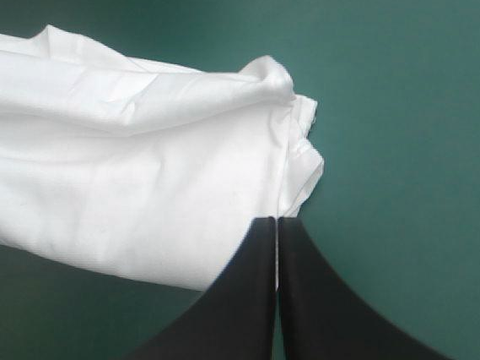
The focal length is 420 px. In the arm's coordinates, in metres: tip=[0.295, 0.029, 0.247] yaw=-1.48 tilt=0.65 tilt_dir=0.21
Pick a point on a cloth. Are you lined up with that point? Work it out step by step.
Cloth: at (141, 166)
Where the gripper would land if it went straight down: (290, 254)
Offset right in the picture ≈ -0.102 m
Offset up in the picture ≈ 0.057 m
Picture right, in the arm's axes = (cos(yaw), sin(yaw)) = (cos(-1.48), sin(-1.48)) = (0.091, -0.996)
Picture up, in the arm's axes = (-sin(yaw), cos(yaw)) = (0.996, 0.091)
Move = offset right × picture right + offset up × picture up = -0.102 × (0.091, -0.996) + 0.057 × (0.996, 0.091) = (0.047, 0.107) m
Goal = tip + move = (0.295, 0.029) + (0.047, 0.107) = (0.342, 0.136) m
Distance to move = √(0.047² + 0.107²) = 0.117 m
Lined up (within 0.02 m)? 0.117 ≥ 0.02, so no
